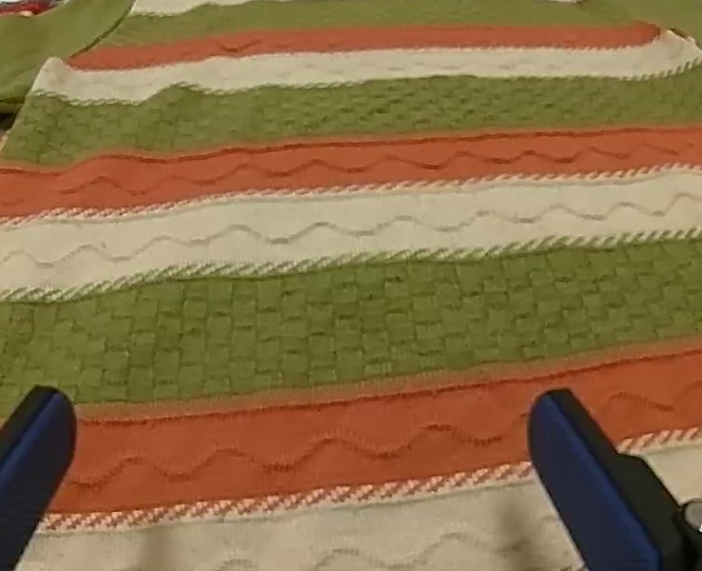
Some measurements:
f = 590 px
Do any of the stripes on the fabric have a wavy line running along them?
Yes, wavy lines run along the orange and cream stripes.
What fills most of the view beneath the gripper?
A striped knit garment laid out flat fills most of the view.
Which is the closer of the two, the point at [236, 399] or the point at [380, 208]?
the point at [236, 399]
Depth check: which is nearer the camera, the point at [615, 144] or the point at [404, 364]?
the point at [404, 364]
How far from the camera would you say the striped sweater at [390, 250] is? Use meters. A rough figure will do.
about 0.19 m
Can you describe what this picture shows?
A knitted garment with green, orange and cream stripes is spread out flat, with two dark blue and black gripper fingers reaching in from the bottom of the view.
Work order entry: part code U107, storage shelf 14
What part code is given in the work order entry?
U107
